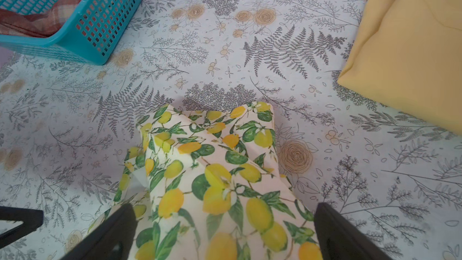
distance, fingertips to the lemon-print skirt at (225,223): 4.9 centimetres
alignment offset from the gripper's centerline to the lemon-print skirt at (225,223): 0.2 centimetres right, then 4.3 centimetres down
